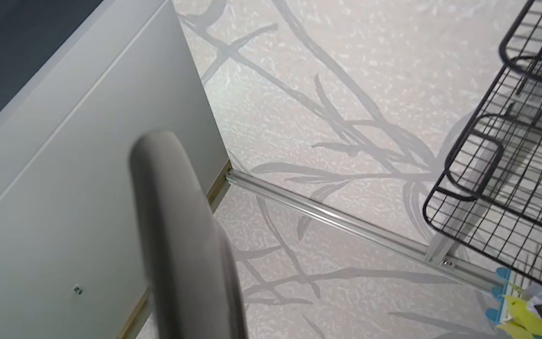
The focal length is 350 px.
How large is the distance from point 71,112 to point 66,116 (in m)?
0.031

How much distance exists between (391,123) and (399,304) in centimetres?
40.6

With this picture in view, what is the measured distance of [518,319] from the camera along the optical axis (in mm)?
508

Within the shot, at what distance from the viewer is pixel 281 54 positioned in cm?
61.8

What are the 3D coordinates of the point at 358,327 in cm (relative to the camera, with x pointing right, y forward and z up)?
(19.1, 78.4, -33.2)

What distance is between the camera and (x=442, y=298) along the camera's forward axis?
0.794 m

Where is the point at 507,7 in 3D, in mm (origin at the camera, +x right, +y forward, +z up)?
(246, 422, 157)

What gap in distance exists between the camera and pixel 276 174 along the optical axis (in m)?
0.924

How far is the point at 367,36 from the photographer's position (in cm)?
52.1

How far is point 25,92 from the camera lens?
1.479 m

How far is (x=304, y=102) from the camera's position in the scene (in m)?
0.675

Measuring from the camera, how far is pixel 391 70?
543 mm

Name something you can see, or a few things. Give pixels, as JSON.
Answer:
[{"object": "plate", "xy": [190, 294]}]

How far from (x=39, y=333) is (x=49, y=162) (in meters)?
0.949

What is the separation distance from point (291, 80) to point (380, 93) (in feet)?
0.510

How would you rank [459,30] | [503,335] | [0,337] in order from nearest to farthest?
[459,30], [503,335], [0,337]

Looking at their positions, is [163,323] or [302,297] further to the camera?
[302,297]

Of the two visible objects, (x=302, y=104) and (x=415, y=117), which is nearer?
(x=415, y=117)
